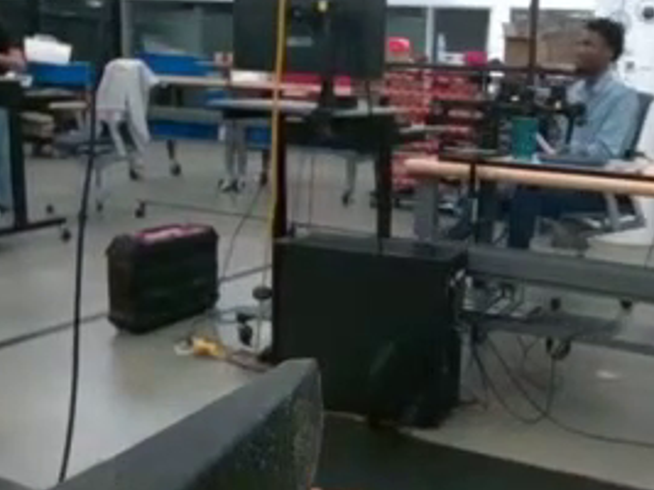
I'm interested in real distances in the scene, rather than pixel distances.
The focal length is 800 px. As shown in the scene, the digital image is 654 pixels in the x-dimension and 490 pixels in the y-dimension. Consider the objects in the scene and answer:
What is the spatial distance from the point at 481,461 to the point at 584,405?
605mm

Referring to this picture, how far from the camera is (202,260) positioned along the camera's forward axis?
3.801 m

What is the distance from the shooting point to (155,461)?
78 mm

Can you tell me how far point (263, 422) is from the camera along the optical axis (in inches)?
3.46

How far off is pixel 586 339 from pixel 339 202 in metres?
3.106

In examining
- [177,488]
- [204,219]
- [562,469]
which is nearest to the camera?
[177,488]

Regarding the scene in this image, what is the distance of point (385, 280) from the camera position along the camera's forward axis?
8.307ft

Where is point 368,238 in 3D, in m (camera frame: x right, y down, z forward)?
(0.152, -0.021, 2.738)

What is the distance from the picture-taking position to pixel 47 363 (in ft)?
10.826

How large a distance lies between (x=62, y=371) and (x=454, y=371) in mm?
1503

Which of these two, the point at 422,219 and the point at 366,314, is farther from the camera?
the point at 422,219

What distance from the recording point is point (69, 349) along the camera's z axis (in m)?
3.435

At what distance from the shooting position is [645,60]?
415.9cm

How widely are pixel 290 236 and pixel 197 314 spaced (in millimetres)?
1239

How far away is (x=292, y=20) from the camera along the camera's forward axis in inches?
109.19

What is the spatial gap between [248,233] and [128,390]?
2105 mm

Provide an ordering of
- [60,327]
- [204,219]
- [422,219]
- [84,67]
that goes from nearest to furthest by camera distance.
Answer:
1. [422,219]
2. [60,327]
3. [204,219]
4. [84,67]

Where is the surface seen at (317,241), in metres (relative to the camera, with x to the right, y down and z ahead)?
(-0.019, -0.012, 2.680)

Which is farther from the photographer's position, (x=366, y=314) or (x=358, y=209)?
(x=358, y=209)

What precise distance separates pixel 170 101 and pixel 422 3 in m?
1.999

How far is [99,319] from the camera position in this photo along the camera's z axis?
379.3cm

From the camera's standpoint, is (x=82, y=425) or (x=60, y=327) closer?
(x=82, y=425)

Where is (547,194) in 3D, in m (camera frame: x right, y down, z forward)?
(0.806, -0.185, 2.814)
